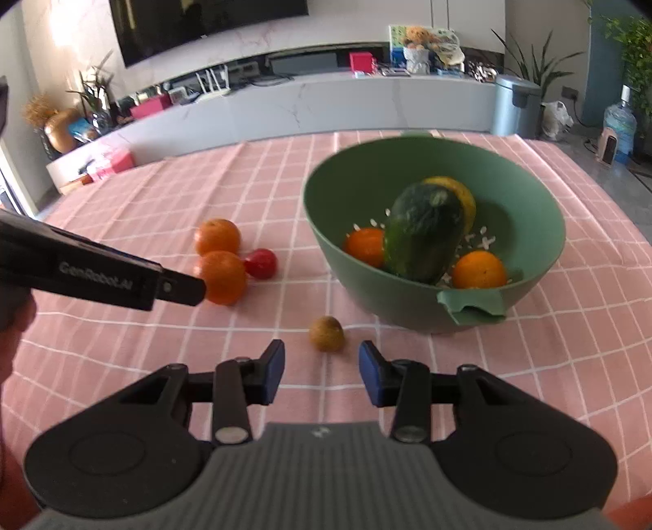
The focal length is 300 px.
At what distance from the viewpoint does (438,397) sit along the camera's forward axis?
8.4cm

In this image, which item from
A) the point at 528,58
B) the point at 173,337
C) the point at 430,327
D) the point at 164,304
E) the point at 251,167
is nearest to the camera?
the point at 430,327

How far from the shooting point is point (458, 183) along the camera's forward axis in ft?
0.768

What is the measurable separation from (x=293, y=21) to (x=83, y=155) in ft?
5.550

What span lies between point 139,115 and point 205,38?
0.668 meters

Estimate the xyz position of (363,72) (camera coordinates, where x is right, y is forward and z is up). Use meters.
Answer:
(0.219, 1.378, 1.094)

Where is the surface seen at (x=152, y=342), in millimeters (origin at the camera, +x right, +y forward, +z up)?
(-146, 228, -58)

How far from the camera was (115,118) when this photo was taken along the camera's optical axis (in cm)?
161.7

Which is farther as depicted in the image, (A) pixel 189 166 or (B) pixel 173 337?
(A) pixel 189 166

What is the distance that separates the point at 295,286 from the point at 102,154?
2127 mm

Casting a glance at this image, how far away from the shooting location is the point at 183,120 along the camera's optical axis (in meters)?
1.472

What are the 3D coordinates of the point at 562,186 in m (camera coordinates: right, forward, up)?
(0.348, 0.326, 0.128)

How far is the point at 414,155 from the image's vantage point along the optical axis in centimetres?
26.7

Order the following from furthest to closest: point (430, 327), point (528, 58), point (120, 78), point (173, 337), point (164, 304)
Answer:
point (120, 78), point (528, 58), point (164, 304), point (173, 337), point (430, 327)

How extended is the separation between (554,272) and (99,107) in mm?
2439

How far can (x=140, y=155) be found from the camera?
5.300ft

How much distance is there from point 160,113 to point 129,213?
154.7 centimetres

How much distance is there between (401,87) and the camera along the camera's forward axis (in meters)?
1.328

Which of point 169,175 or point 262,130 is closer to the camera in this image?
point 169,175

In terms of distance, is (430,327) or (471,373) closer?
(471,373)

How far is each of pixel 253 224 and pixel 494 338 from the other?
0.260m

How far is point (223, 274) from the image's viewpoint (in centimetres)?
22.8

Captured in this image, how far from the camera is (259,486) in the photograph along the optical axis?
42 millimetres
